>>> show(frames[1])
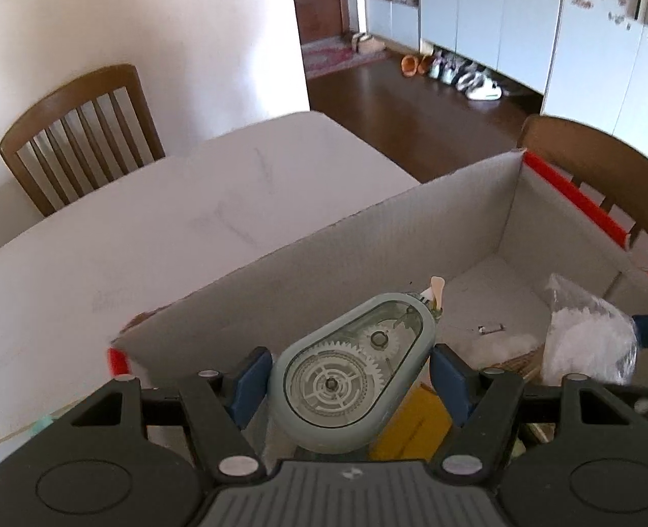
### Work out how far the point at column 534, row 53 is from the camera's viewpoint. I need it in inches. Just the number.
58.0

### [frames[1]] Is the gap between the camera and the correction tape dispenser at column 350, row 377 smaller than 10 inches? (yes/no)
Yes

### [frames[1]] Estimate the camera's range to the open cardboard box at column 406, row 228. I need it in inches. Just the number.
8.8

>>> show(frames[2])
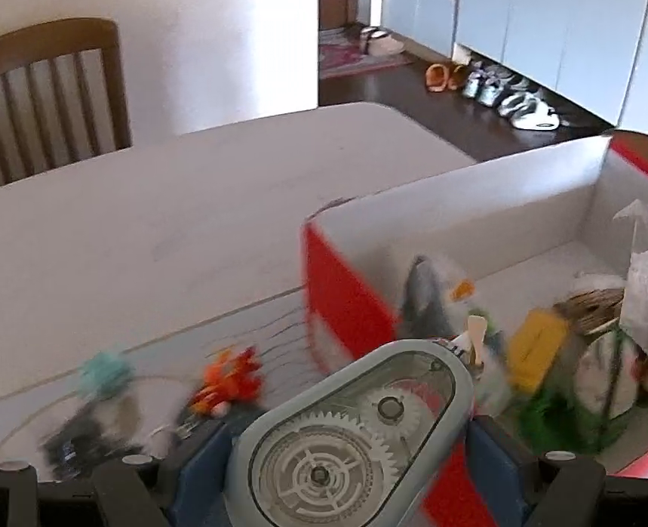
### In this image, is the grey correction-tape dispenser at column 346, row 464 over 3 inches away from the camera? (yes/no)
Yes

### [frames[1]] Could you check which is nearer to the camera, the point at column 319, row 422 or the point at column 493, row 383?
point at column 493, row 383

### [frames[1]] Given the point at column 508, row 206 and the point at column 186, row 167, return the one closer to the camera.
point at column 508, row 206

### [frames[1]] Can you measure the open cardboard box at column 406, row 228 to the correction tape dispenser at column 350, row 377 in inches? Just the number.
4.3

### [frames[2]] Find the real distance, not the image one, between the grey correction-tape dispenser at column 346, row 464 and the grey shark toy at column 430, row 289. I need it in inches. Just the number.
8.2

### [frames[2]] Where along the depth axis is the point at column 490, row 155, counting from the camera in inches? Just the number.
84.2

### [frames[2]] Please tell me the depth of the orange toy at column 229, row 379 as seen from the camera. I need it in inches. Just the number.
13.9

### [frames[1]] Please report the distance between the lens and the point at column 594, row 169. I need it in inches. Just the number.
14.9

